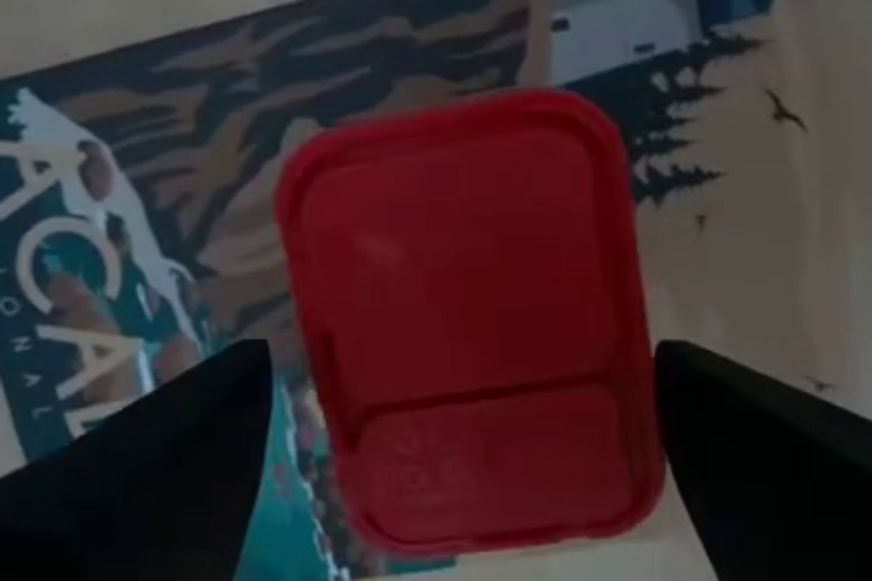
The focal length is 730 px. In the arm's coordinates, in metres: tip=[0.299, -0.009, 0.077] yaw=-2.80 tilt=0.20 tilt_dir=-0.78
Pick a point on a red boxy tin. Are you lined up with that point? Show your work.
Red boxy tin: pixel (471, 313)
Where the gripper would land: (464, 368)
Gap right in the picture ≈ 0.001 m
Gap up in the picture ≈ 0.011 m
Picture right, in the arm's axes = (cos(yaw), sin(yaw)) = (cos(-2.80), sin(-2.80)) = (-0.942, -0.335)
Picture up, in the arm's axes = (-sin(yaw), cos(yaw)) = (0.335, -0.942)
Move = gap right × picture right + gap up × picture up = 0.001 × (-0.942, -0.335) + 0.011 × (0.335, -0.942) = (0.003, -0.011) m
New position = tip + move = (0.299, -0.009) + (0.003, -0.011) = (0.302, -0.020) m
Distance to move = √(0.003² + (-0.011)²) = 0.011 m
Lined up (within 0.02 m)? 0.011 < 0.02, so yes
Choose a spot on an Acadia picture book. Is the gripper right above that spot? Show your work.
Acadia picture book: pixel (100, 264)
Where the gripper would land: (464, 368)
Gap right in the picture ≈ -0.095 m
Gap up in the picture ≈ -0.001 m
Picture right, in the arm's axes = (cos(yaw), sin(yaw)) = (cos(-2.80), sin(-2.80)) = (-0.942, -0.335)
Picture up, in the arm's axes = (-sin(yaw), cos(yaw)) = (0.335, -0.942)
Move = gap right × picture right + gap up × picture up = -0.095 × (-0.942, -0.335) + (-0.001) × (0.335, -0.942) = (0.089, 0.033) m
New position = tip + move = (0.299, -0.009) + (0.089, 0.033) = (0.388, 0.024) m
Distance to move = √(0.089² + 0.033²) = 0.095 m
Lined up (within 0.02 m)? 0.095 ≥ 0.02, so no
